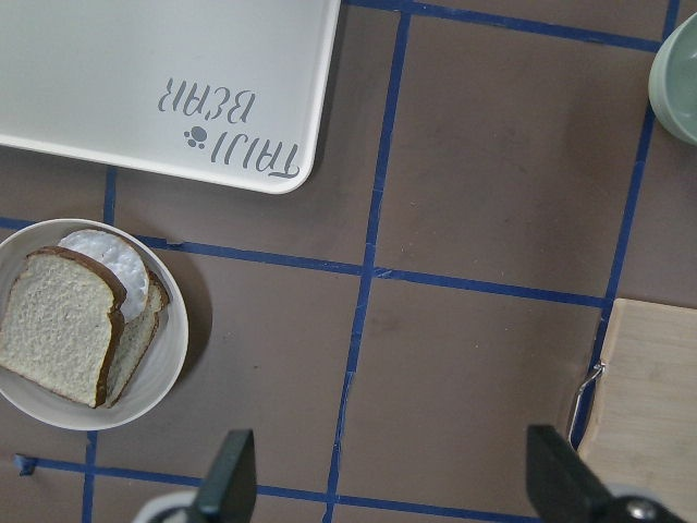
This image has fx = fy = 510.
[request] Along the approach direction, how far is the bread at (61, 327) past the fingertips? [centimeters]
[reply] 28.1 centimeters
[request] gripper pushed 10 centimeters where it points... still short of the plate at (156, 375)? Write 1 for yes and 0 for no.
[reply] 1
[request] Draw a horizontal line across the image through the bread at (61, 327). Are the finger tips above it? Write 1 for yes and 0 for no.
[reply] 0
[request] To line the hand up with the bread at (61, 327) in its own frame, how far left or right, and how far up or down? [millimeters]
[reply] left: 267 millimeters; down: 31 millimeters
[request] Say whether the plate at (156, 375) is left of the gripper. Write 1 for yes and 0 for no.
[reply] 1
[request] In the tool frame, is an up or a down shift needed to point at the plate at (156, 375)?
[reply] down
